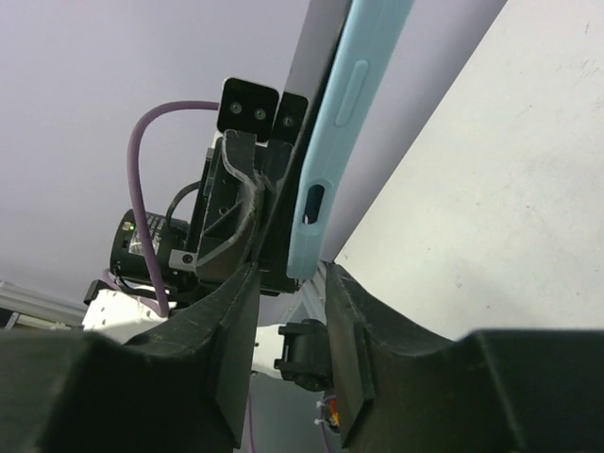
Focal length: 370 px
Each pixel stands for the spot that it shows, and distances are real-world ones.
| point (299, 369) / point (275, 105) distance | 344 millimetres |
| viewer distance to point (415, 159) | 688 millimetres |
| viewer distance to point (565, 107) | 467 millimetres |
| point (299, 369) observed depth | 482 millimetres |
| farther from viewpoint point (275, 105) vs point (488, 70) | Point (488, 70) |
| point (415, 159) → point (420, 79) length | 164 millimetres |
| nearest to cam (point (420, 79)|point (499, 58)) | Point (499, 58) |
